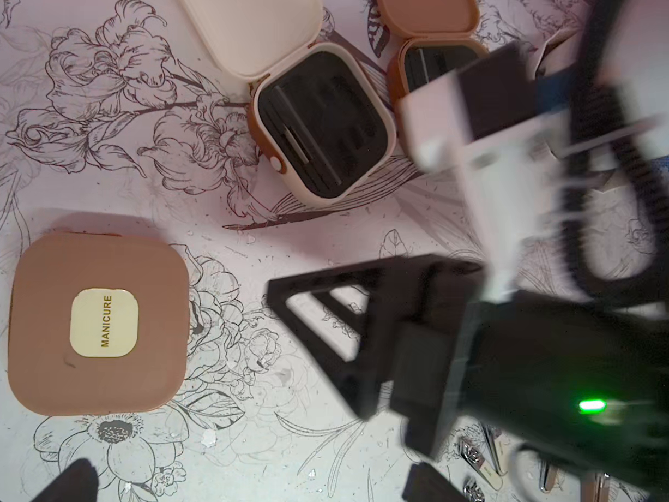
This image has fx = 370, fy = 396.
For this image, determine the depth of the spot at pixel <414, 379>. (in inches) About 5.8 in
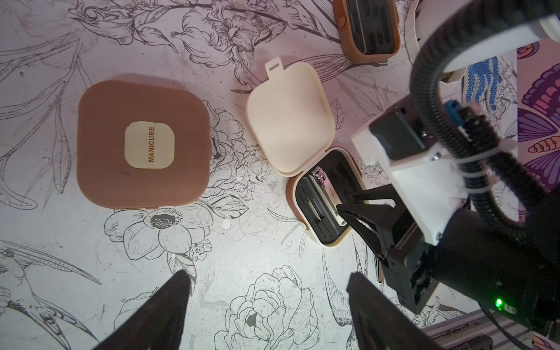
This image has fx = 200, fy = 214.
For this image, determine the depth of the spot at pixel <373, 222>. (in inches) About 6.9 in
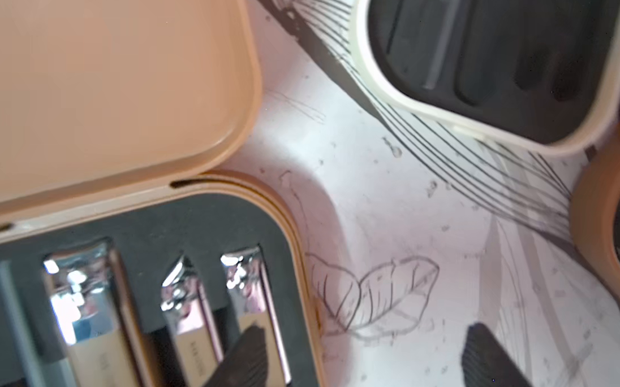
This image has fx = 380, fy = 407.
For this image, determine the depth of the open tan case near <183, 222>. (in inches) About 5.1 in
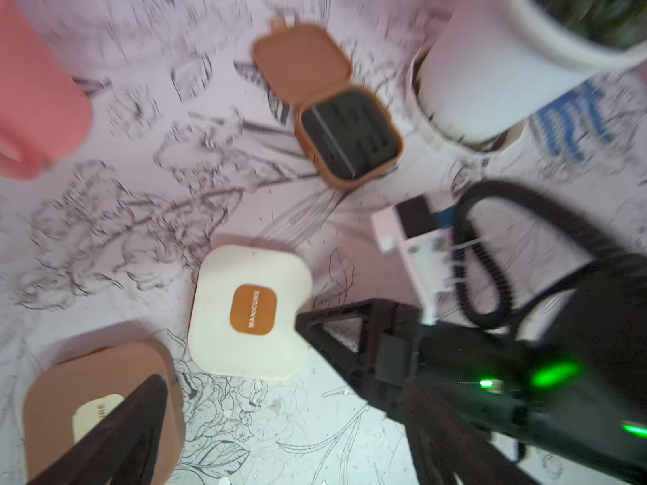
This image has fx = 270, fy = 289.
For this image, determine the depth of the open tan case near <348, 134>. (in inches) About 12.7 in
